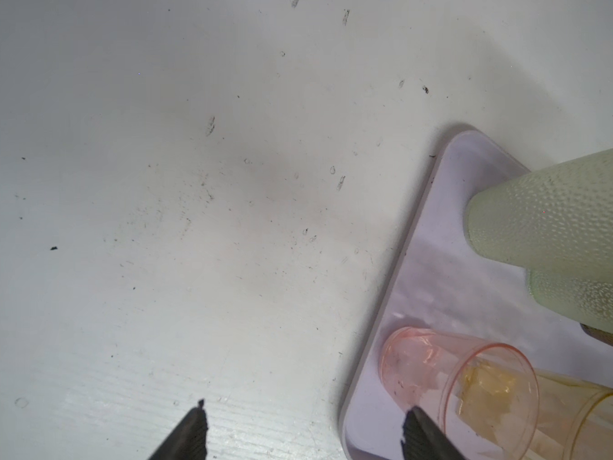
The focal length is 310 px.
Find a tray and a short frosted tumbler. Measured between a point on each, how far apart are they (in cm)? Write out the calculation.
Tray: pixel (452, 291), depth ≈ 26.5 cm
Short frosted tumbler: pixel (606, 217), depth ≈ 16.7 cm
Difference in the image plane ≈ 6.3 cm
Depth difference = 26.5 − 16.7 = 9.8 cm
Straight-line distance = √(difference in the image plane² + depth difference²) = √(6.3² + 9.8²) = 11.7 cm
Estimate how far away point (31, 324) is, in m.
0.172
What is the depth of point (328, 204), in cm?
22.8
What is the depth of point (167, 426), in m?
0.195
